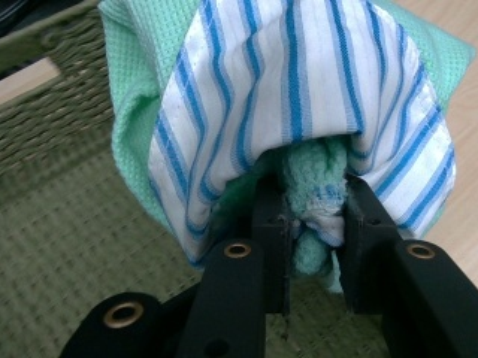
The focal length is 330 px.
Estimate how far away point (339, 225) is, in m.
0.088
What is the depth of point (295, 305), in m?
0.263
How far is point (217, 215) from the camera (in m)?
0.099
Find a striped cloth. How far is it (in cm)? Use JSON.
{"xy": [298, 70], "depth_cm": 7.5}
